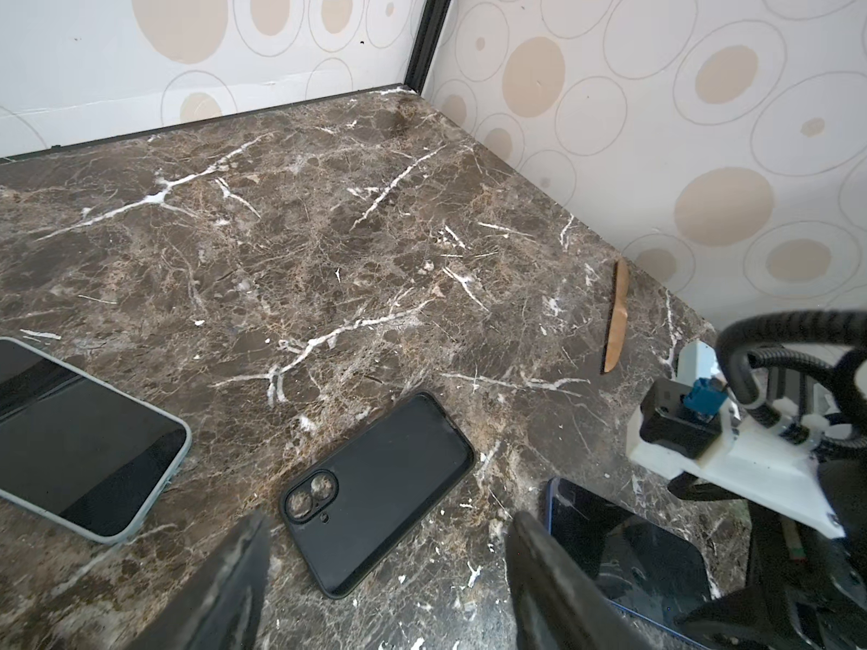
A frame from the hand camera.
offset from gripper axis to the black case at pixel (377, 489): 4 millimetres to the left; 136 millimetres down.
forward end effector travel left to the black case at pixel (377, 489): 129 millimetres.
